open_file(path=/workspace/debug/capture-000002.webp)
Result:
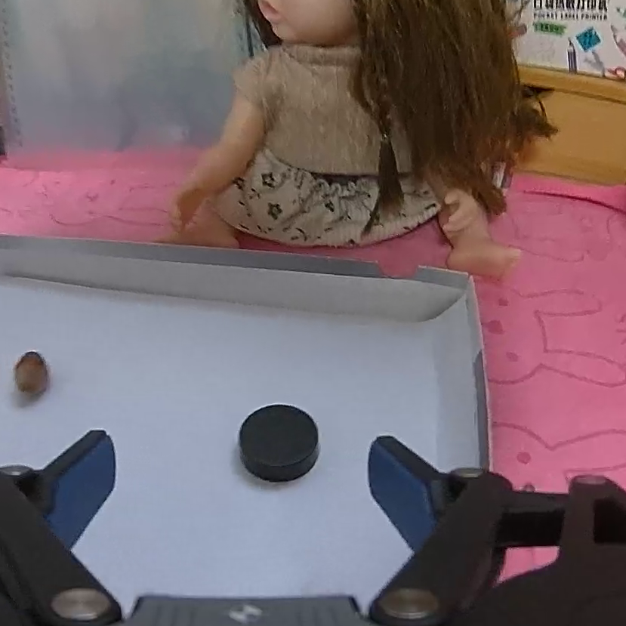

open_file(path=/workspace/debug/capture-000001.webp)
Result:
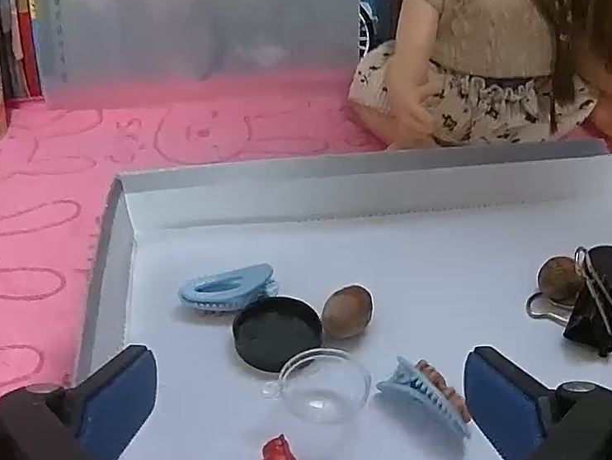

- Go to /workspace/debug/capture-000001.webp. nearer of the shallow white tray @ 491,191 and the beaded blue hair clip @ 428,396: The beaded blue hair clip
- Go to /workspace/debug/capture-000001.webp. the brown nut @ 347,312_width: 1.9 cm
